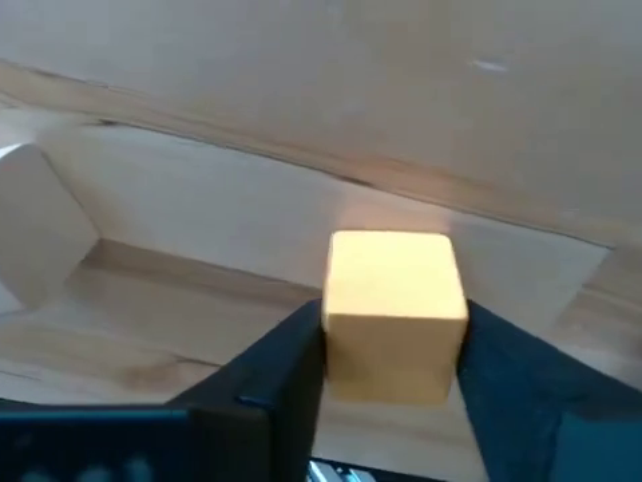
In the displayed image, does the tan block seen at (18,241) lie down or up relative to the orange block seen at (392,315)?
up
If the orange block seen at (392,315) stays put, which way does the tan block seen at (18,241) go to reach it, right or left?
right
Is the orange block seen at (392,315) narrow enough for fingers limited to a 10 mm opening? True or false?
false
